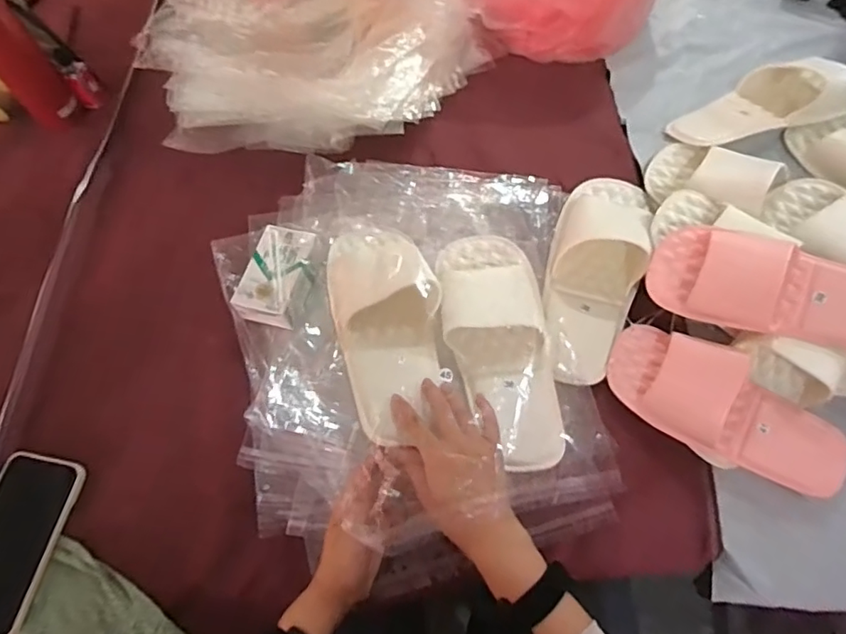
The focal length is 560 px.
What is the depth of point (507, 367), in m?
0.558
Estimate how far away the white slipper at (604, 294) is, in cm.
64.1
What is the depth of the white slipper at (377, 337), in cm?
58.1
